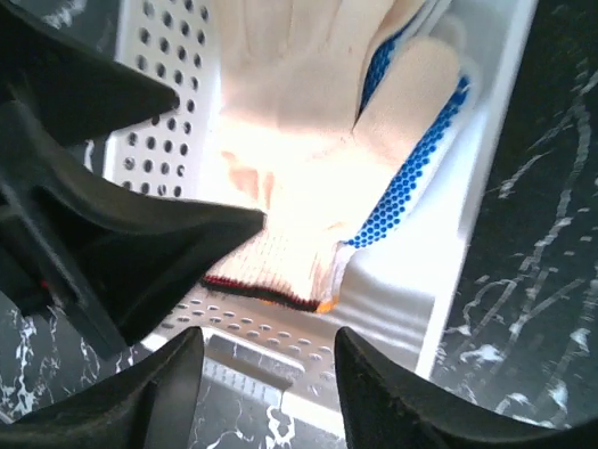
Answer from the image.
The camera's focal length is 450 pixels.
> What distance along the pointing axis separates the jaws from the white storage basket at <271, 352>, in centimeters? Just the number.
5.9
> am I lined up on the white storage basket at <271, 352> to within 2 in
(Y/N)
N
